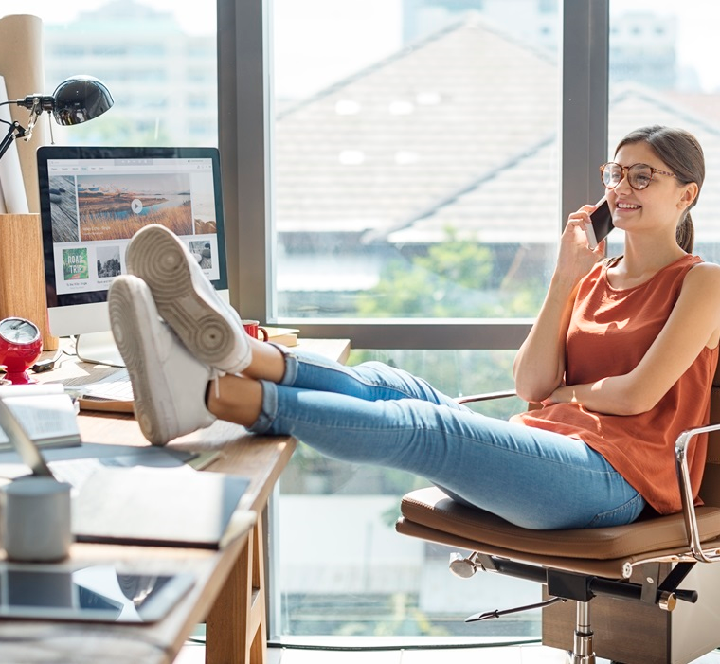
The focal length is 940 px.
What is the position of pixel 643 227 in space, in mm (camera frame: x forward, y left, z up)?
(2148, -648, 238)

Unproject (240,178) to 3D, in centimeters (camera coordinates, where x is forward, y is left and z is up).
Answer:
(271, 34, 44)

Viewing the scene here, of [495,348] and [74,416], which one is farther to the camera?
[495,348]

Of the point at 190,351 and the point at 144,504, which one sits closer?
the point at 144,504

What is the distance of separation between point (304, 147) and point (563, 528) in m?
1.37

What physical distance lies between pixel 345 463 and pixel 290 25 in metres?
1.29

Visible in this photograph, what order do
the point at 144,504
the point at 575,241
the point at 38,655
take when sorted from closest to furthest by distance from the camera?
the point at 38,655 → the point at 144,504 → the point at 575,241

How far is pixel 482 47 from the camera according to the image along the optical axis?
2674 mm

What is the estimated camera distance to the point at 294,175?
274 cm

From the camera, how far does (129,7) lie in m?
2.71

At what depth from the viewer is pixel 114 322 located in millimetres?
1480

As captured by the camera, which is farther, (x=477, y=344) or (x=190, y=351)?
(x=477, y=344)

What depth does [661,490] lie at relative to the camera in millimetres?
1979

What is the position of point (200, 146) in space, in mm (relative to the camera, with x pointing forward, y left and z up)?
(2703, 459, 534)

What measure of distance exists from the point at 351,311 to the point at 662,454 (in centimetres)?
106

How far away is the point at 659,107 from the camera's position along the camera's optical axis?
2672mm

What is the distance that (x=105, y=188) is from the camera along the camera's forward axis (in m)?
2.22

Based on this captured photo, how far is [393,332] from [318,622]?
90cm

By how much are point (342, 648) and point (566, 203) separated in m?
1.44

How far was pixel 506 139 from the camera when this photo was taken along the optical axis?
270 cm

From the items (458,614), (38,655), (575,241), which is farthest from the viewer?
(458,614)

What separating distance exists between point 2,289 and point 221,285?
1.79ft

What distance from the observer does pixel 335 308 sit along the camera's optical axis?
2.78 metres
